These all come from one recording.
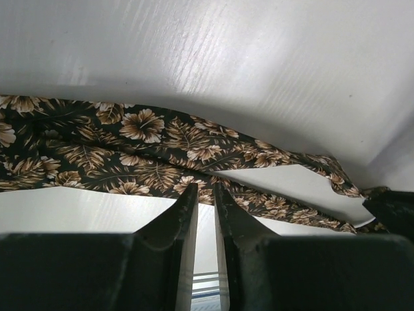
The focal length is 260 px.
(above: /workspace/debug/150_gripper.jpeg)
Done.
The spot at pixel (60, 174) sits fifteen centimetres from the camera.
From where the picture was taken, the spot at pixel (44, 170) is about fourteen centimetres away.
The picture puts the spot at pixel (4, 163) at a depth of thirteen centimetres.
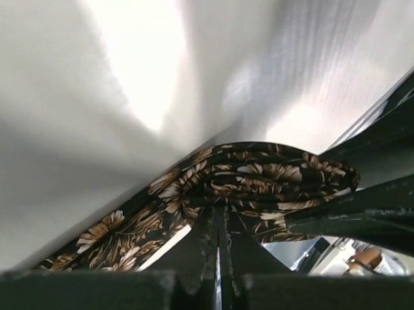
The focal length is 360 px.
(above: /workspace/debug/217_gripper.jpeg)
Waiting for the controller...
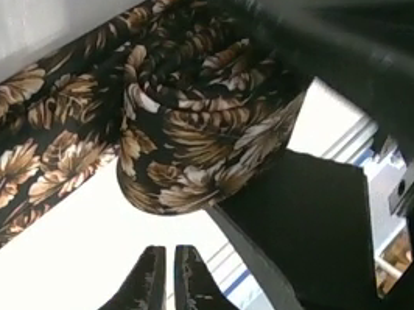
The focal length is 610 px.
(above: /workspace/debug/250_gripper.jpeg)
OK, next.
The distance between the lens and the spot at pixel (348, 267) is nineteen centimetres.
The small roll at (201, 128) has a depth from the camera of fifteen centimetres.
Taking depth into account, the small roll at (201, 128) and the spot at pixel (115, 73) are three centimetres apart.
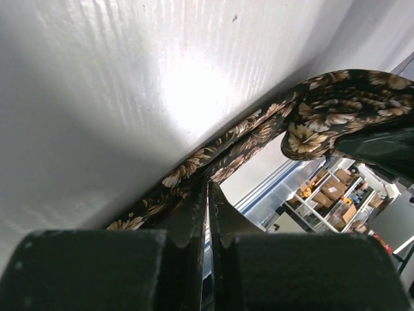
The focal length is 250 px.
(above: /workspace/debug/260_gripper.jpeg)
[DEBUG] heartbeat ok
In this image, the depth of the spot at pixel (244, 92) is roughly twelve centimetres.
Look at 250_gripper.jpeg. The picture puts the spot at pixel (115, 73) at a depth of sixteen centimetres.
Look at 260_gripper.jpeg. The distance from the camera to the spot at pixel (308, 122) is fourteen centimetres.
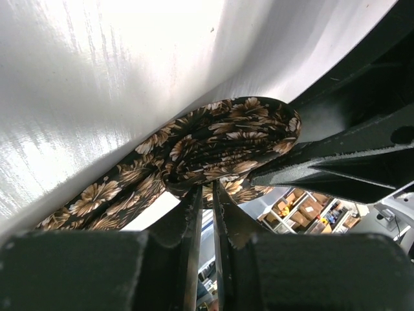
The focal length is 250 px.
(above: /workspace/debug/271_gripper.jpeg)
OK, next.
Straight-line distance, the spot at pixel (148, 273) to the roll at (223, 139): ten centimetres.
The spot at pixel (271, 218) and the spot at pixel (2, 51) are four hundred twenty-four centimetres apart.
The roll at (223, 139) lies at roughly fourteen centimetres from the camera.
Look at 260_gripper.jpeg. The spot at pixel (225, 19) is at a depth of seven centimetres.
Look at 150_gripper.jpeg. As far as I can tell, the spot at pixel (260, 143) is nineteen centimetres from the camera.
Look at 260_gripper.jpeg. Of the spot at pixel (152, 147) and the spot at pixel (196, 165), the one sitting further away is the spot at pixel (196, 165).
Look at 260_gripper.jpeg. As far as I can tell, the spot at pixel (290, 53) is twelve centimetres from the camera.
